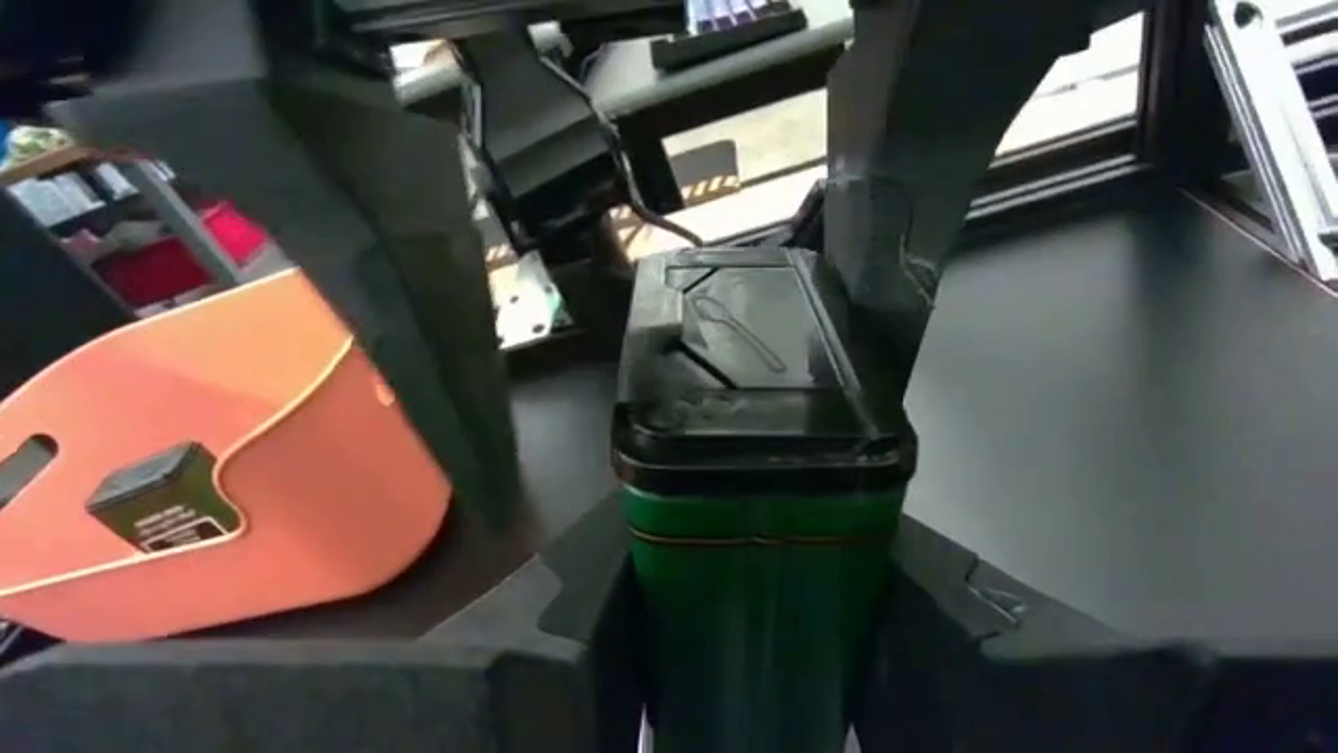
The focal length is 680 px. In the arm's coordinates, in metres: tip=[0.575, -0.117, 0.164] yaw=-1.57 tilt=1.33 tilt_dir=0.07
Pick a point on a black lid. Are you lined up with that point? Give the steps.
Black lid: pixel (755, 415)
Where the gripper would land if it went straight down: (737, 502)
Error right in the image ~ 0.009 m
Error up in the image ~ -0.022 m, after correcting for the viewing angle (in raw pixels, the point is above the landing spot)
Image right, in the arm's axes = (cos(yaw), sin(yaw)) = (cos(-1.57), sin(-1.57)) = (0.001, -1.000)
Image up, in the arm's axes = (-sin(yaw), cos(yaw)) = (1.000, 0.001)
Move = error right * image right + error up * image up = 0.009 * (0.001, -1.000) + (-0.022) * (1.000, 0.001) = (-0.022, -0.009) m
Target = tip + move = (0.575, -0.117) + (-0.022, -0.009) = (0.553, -0.126) m
Length of the move = sqrt((-0.022)**2 + (-0.009)**2) = 0.024 m
Lined up (within 0.02 m)? 0.024 >= 0.02, so no
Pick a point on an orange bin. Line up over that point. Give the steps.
Orange bin: pixel (239, 375)
Where the gripper would land if it went straight down: (737, 502)
Error right in the image ~ -0.330 m
Error up in the image ~ 0.285 m
Image right, in the arm's axes = (cos(yaw), sin(yaw)) = (cos(-1.57), sin(-1.57)) = (0.001, -1.000)
Image up, in the arm's axes = (-sin(yaw), cos(yaw)) = (1.000, 0.001)
Move = error right * image right + error up * image up = -0.330 * (0.001, -1.000) + 0.285 * (1.000, 0.001) = (0.285, 0.330) m
Target = tip + move = (0.575, -0.117) + (0.285, 0.330) = (0.860, 0.213) m
Length of the move = sqrt(0.285**2 + 0.330**2) = 0.436 m
Lined up before moving (within 0.02 m)? 0.436 >= 0.02, so no
